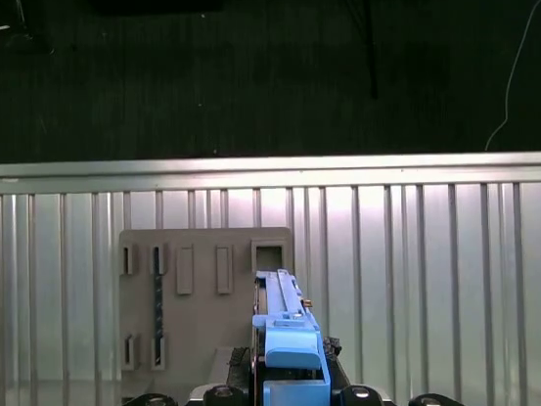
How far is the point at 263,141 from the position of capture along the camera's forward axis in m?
1.30

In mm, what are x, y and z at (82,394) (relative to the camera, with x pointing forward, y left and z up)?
(461, 228, -233)

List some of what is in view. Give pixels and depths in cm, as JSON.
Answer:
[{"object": "dark floor", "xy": [241, 60], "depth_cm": 129.8}]

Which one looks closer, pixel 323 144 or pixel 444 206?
pixel 444 206

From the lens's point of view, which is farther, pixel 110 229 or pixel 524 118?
pixel 524 118

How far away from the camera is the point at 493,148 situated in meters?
1.32

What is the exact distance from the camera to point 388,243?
1.562 feet

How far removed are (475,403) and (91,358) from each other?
0.47 meters

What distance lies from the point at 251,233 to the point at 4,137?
1.24 metres

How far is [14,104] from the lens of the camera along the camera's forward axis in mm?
1285

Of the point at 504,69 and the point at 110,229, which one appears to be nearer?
the point at 110,229

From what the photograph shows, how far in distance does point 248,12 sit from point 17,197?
107.8 cm

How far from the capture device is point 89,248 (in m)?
0.46

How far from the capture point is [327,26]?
1301 mm

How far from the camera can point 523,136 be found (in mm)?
1325

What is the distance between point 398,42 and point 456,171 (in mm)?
989

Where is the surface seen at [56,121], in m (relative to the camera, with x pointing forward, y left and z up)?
(1.289, 0.729, 0.276)

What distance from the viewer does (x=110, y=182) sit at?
0.47m
